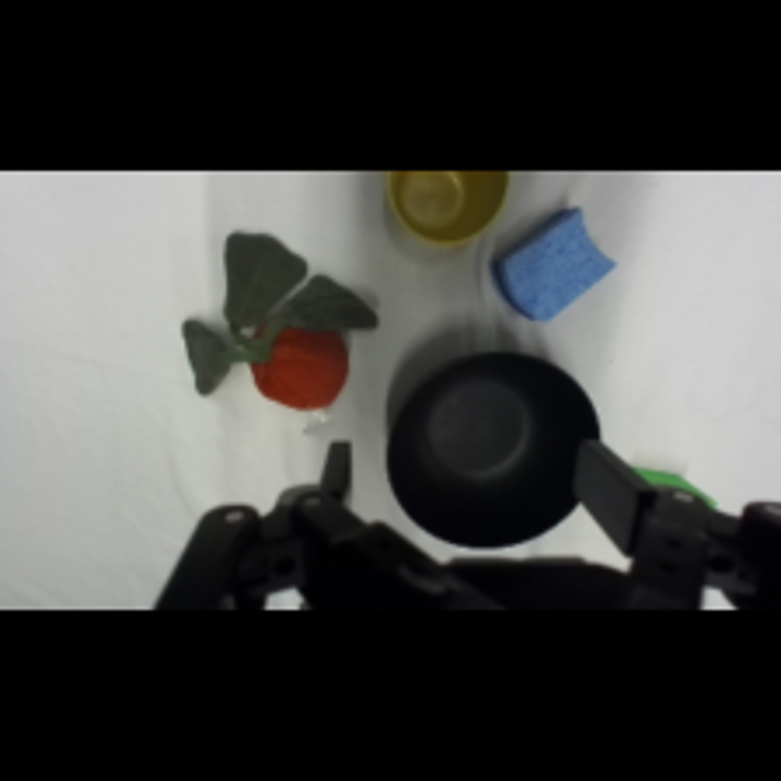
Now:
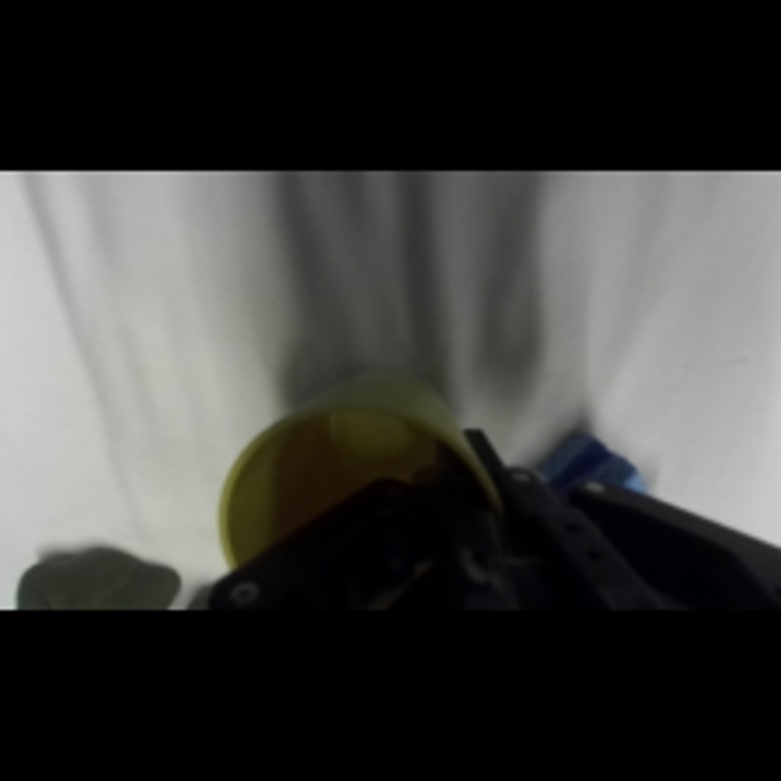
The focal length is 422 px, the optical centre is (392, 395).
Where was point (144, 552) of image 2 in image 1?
[293, 244]
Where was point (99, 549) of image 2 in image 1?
[268, 237]
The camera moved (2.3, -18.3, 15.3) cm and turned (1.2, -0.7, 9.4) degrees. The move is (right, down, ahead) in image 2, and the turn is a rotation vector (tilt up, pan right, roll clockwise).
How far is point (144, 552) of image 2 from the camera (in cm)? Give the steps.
In image 1: (293, 244)
Lens distortion: small
Without the rotation = (293, 244) rotated by (-1.2, 0.7, -9.4) degrees = (277, 272)
Parallax in y = 272 - 552 = -280 px
Pixels from centre = 272 - 395 = -123 px
Depth = (focal length × move down - pixels from centre × move ahead) / parallax = (422 × (-18.3) - (-123) × 15.3) / (-280) = (-7722.6 - (-1881.9)) / (-280) = -5840.7 / (-280) = 20.9 cm
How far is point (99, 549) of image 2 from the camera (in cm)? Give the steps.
In image 1: (268, 237)
Lens distortion: small
Without the rotation = (268, 237) rotated by (-1.2, 0.7, -9.4) degrees = (251, 269)
Parallax in y = 269 - 549 = -280 px
Pixels from centre = 269 - 395 = -126 px
Depth = (focal length × move down - pixels from centre × move ahead) / parallax = (422 × (-18.3) - (-126) × 15.3) / (-280) = (-7722.6 - (-1927.8)) / (-280) = -5794.8 / (-280) = 20.7 cm
